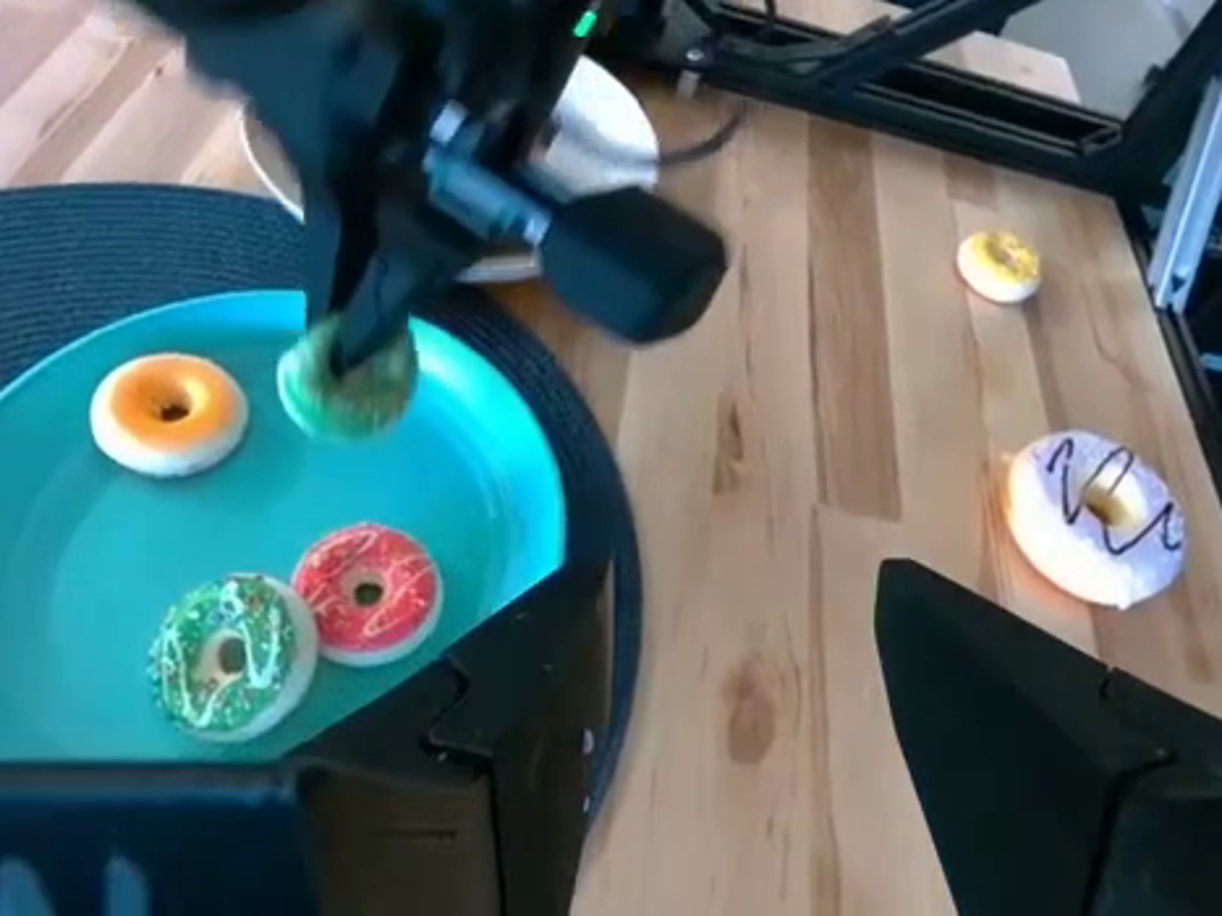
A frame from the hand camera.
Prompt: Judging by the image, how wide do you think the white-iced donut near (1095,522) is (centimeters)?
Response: 8.4

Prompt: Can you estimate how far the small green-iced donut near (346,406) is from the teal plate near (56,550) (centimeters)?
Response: 11.0

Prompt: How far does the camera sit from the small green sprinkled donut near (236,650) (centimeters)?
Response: 26.1

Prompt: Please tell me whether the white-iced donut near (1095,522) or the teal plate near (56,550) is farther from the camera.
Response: white-iced donut

